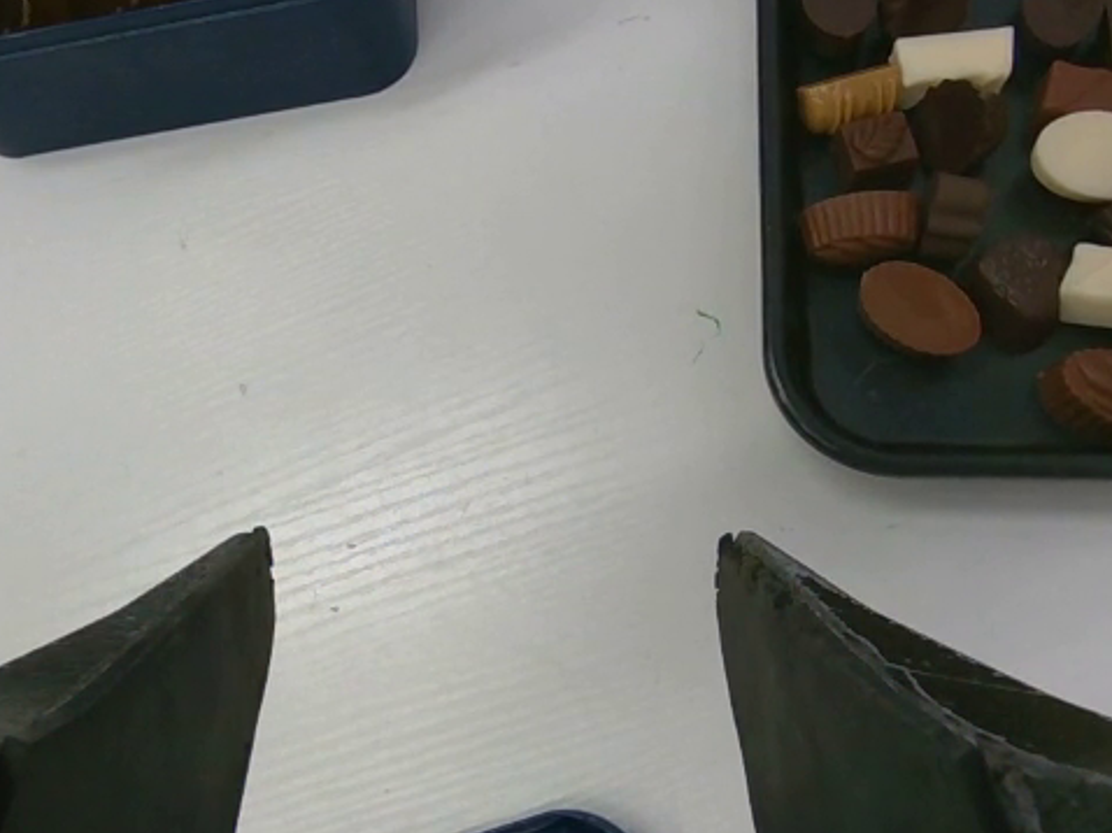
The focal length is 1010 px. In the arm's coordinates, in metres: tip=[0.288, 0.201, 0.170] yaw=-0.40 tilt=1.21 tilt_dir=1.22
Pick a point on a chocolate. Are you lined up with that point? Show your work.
Chocolate: pixel (922, 317)
Where the gripper would land if lowered vertically: (574, 662)
Gap right in the picture ≈ 0.108 m
Gap up in the picture ≈ 0.097 m
Picture right, in the arm's axes = (cos(yaw), sin(yaw)) = (cos(-0.40), sin(-0.40)) = (0.921, -0.389)
Picture up, in the arm's axes = (-sin(yaw), cos(yaw)) = (0.389, 0.921)
Move = gap right × picture right + gap up × picture up = 0.108 × (0.921, -0.389) + 0.097 × (0.389, 0.921) = (0.137, 0.047) m
New position = tip + move = (0.288, 0.201) + (0.137, 0.047) = (0.425, 0.248) m
Distance to move = √(0.137² + 0.047²) = 0.145 m
Lined up (within 0.02 m)? 0.145 ≥ 0.02, so no
